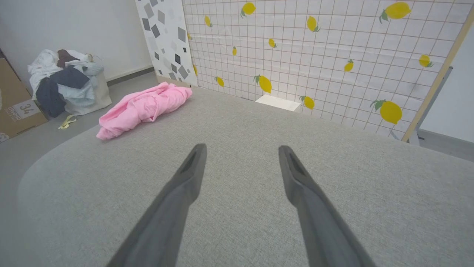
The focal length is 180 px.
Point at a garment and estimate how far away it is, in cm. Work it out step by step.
Location: (143, 105)
Edge pixels: (100, 125), (188, 88)
Size in the image = √((188 − 100)² + (125 − 88)²) = 95 px
Actual size ≈ 22.4 cm
Distance from the camera = focal length × actual size ÷ size in the image = 180 × 22.4 ÷ 95 = 42.4 cm
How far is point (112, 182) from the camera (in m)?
0.30
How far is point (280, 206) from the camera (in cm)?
24.3
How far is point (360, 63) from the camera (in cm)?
71.7
